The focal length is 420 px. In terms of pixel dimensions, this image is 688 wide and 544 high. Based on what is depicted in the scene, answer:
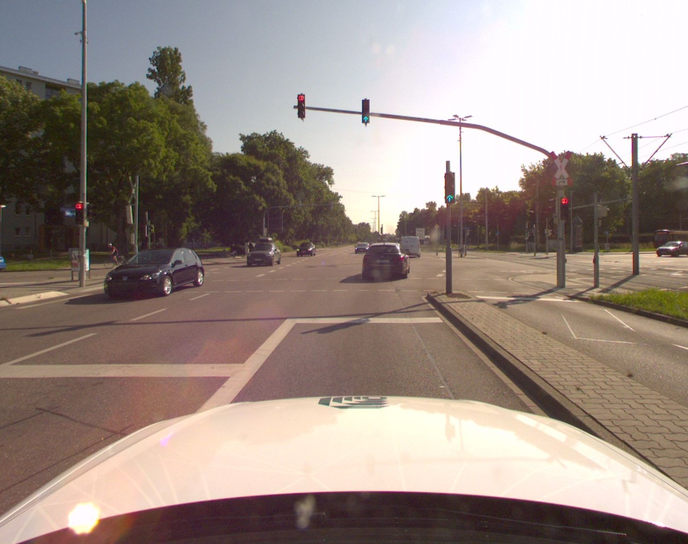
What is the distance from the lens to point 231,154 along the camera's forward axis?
1900 inches

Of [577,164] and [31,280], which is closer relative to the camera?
[31,280]

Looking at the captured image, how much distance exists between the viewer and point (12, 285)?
53.0 ft

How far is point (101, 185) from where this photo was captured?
43.4 metres

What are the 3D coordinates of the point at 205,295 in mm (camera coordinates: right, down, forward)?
(-4019, 639, 12293)

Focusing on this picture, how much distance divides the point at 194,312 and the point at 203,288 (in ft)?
16.8

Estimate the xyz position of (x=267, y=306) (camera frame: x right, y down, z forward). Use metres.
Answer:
(-1.81, 0.79, 10.02)

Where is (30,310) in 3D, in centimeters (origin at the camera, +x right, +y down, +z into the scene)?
(-761, 89, 1033)

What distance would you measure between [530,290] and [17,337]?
1312cm

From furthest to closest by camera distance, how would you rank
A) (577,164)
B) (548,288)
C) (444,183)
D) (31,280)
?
(577,164)
(31,280)
(548,288)
(444,183)

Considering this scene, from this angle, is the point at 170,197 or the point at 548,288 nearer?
the point at 548,288

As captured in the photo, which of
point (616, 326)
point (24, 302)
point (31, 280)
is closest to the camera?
point (616, 326)

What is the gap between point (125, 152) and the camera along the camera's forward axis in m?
33.7

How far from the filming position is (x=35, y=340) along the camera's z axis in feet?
23.1

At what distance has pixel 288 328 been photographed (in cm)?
754

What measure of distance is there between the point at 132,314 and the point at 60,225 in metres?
59.3

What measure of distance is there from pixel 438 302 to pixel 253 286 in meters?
7.19

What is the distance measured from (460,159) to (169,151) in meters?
28.4

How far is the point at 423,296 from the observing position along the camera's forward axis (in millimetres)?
11328

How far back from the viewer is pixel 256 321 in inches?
323

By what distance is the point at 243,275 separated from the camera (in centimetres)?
1986

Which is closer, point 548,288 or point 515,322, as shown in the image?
point 515,322

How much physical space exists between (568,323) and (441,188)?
468cm
